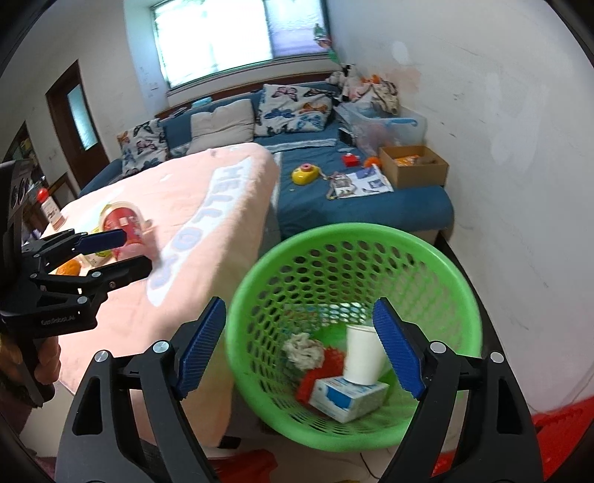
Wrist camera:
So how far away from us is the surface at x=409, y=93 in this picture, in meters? 0.916 m
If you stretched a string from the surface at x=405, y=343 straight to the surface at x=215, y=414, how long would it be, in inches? 9.2 in
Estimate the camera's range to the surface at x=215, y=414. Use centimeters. 18.9 cm
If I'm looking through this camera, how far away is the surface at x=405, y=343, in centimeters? 7.7 cm
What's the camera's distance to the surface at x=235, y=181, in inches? 17.9 in
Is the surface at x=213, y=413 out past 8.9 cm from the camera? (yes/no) yes
